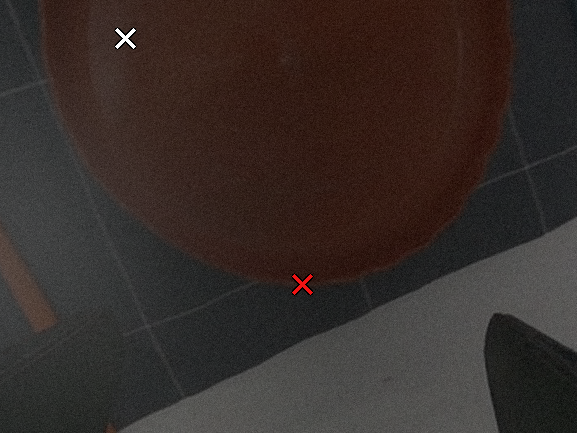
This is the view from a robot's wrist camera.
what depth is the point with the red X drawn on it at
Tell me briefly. About 23.5 cm.
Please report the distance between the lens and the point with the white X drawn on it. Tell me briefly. Estimated at 23.0 cm.
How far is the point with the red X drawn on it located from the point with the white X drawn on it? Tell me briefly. About 10.7 cm.
